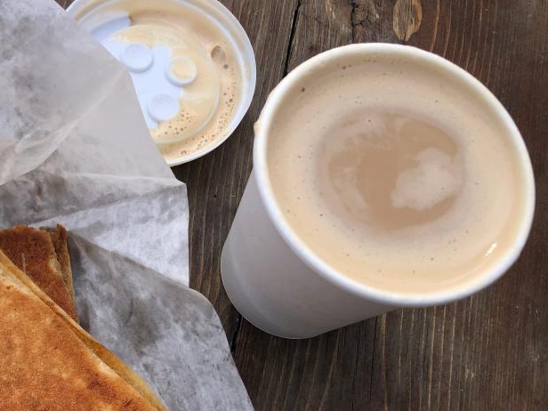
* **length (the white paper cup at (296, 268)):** 4.3 in
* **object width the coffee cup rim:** 3.5 in
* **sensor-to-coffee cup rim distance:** 11.7 in
